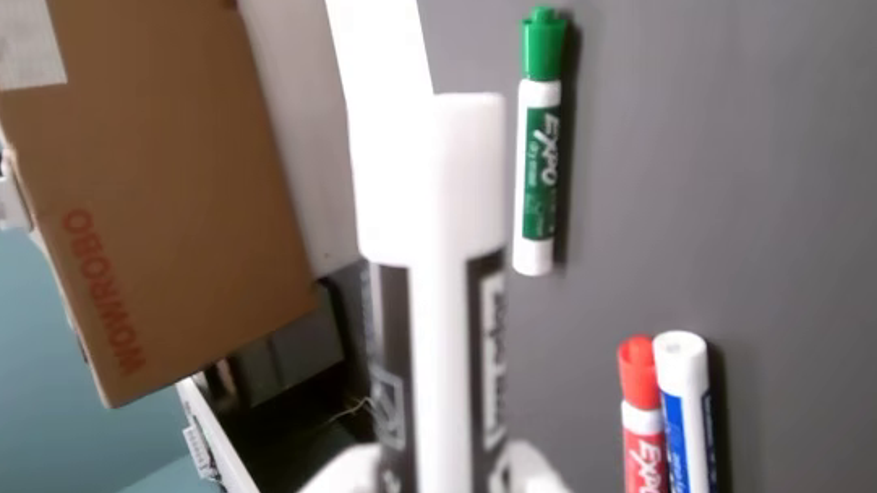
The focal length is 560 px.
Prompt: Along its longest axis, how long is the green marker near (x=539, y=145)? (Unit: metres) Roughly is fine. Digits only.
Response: 0.12

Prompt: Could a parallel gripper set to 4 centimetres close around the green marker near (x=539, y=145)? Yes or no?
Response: yes

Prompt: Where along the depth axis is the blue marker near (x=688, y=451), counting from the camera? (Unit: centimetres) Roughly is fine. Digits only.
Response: 22

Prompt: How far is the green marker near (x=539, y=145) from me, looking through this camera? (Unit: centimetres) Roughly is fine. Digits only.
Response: 24

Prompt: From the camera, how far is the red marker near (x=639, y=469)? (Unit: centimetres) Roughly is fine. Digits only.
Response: 24

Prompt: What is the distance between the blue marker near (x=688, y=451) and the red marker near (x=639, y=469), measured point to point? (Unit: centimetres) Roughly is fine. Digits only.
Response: 3

